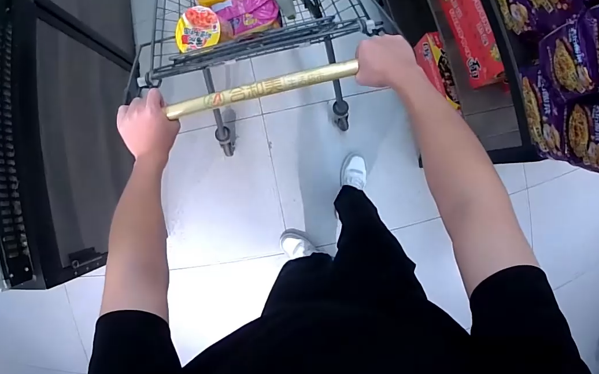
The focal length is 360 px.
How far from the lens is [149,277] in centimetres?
34.3

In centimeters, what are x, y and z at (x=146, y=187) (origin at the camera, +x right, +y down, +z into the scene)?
(-20.3, 0.3, 44.4)

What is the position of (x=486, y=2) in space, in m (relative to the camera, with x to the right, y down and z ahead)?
(0.454, -0.406, 0.659)

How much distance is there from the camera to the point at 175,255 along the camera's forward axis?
1.427 m

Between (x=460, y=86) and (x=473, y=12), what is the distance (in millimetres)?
231

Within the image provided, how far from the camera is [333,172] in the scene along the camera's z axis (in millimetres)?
1491

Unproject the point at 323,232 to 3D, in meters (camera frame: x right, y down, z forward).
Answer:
(0.101, 0.190, 1.486)

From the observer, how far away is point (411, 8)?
1163 mm

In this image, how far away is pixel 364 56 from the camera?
1.711 feet

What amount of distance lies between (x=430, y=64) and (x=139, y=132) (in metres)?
0.989

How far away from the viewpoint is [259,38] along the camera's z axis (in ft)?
2.101

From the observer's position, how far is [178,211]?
1.494 meters

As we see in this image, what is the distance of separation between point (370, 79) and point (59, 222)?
2.658ft

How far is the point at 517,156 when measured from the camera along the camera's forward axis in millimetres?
697

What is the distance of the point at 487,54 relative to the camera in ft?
2.660
